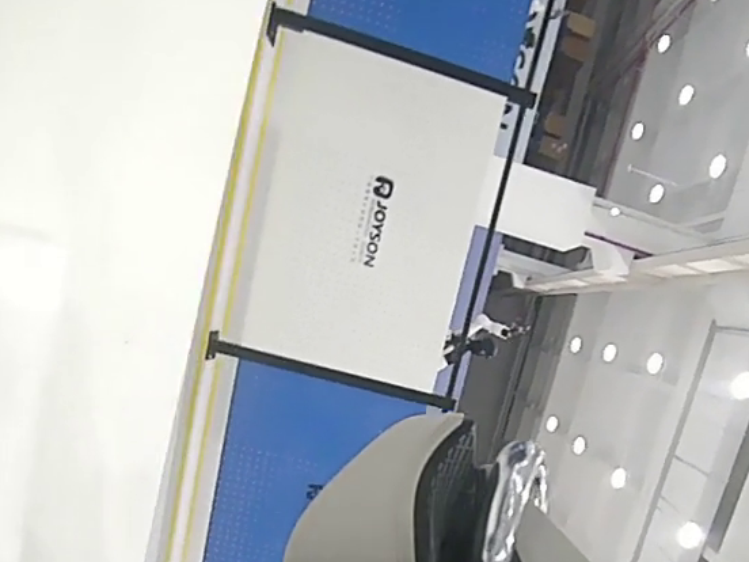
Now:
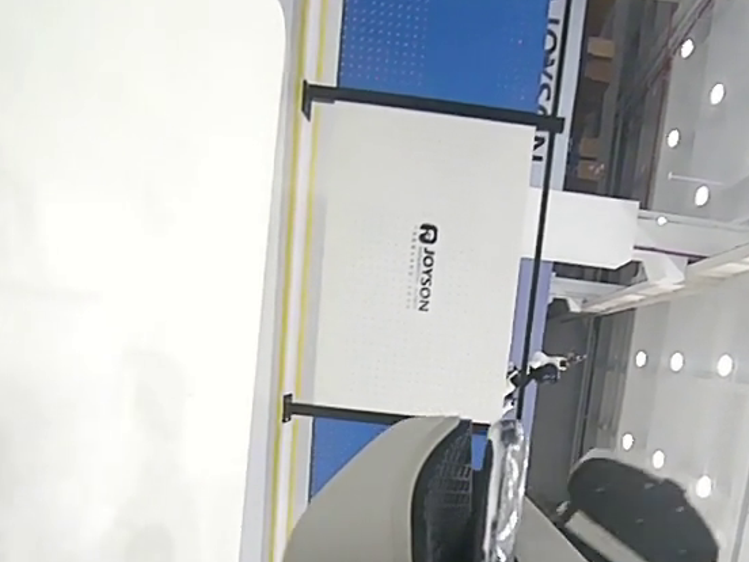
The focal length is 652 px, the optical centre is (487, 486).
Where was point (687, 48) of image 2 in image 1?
[664, 43]
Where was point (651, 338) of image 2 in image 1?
[589, 326]
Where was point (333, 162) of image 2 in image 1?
[292, 94]
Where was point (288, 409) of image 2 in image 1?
[213, 346]
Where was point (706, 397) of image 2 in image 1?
[632, 391]
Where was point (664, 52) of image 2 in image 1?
[641, 42]
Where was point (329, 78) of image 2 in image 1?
[300, 4]
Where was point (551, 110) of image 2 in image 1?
[524, 83]
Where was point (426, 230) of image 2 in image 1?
[382, 183]
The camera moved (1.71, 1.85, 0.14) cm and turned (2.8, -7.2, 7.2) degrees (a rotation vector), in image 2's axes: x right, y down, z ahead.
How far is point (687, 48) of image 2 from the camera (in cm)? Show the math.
Same point in image 1: (664, 43)
Lens distortion: too large to triangulate
Depth ~ 669.1 cm
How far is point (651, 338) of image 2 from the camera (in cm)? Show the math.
Same point in image 1: (589, 326)
Lens distortion: small
With the camera's turn undone = (589, 326) rotated by (-2.8, 7.2, -7.2) degrees = (654, 339)
Parallax in x = 654 - 651 = 3 px, too small to triangulate
Depth ~ 749.2 cm
